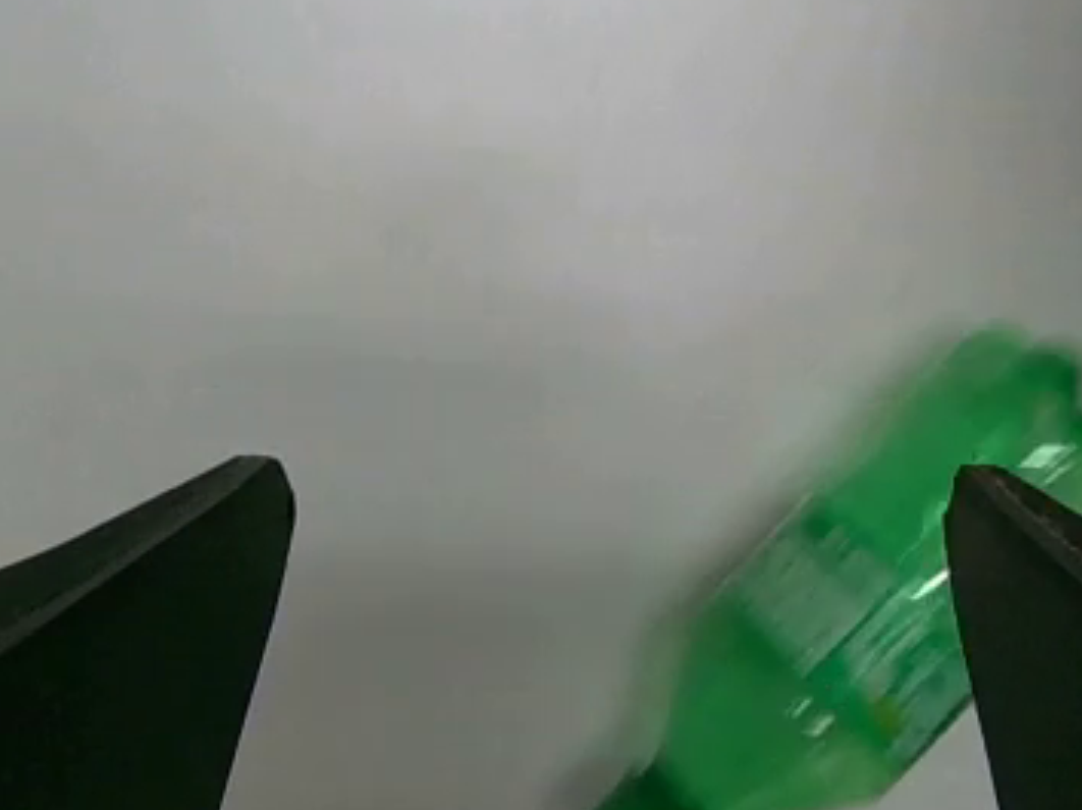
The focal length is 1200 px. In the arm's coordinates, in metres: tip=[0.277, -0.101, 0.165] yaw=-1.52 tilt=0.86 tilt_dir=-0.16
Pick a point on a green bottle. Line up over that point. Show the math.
Green bottle: pixel (823, 680)
Where the gripper would land: (496, 390)
Offset right in the picture ≈ 0.064 m
Offset up in the picture ≈ -0.060 m
Picture right, in the arm's axes = (cos(yaw), sin(yaw)) = (cos(-1.52), sin(-1.52)) = (0.051, -0.999)
Picture up, in the arm's axes = (-sin(yaw), cos(yaw)) = (0.999, 0.051)
Move = offset right · picture right + offset up · picture up = 0.064 · (0.051, -0.999) + (-0.060) · (0.999, 0.051) = (-0.057, -0.067) m
Goal = tip + move = (0.277, -0.101) + (-0.057, -0.067) = (0.220, -0.168) m
Distance to move = √((-0.057)² + (-0.067)²) = 0.088 m
Lined up before moving (within 0.02 m)? 0.088 ≥ 0.02, so no
